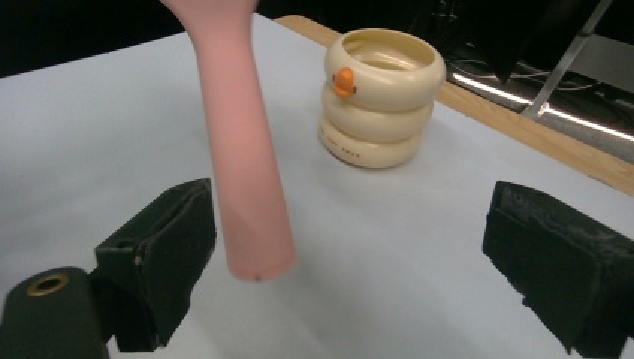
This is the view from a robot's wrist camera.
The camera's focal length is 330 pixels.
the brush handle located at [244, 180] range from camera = 13.3 cm
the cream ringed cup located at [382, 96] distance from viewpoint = 24.7 cm
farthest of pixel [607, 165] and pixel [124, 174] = pixel [607, 165]
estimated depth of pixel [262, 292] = 21.9 cm
